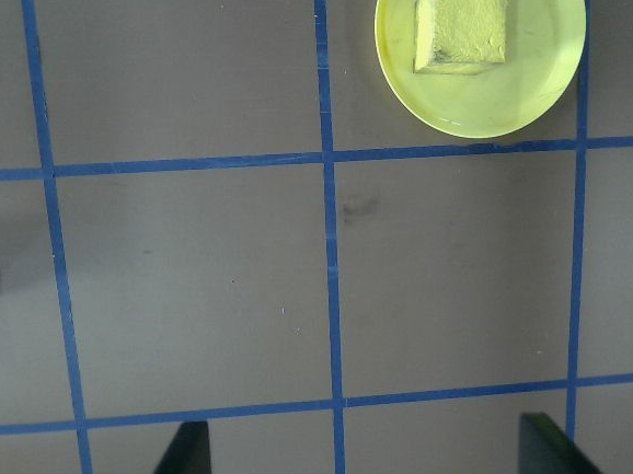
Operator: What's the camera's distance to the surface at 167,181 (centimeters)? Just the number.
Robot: 44.7
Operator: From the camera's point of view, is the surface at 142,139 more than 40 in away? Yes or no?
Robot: No.
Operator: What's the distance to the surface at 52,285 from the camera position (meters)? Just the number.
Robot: 0.455
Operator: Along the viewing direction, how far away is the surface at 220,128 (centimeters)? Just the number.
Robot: 44.2
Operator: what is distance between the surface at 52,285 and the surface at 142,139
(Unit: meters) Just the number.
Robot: 0.155
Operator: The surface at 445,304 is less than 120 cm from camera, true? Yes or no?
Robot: Yes.
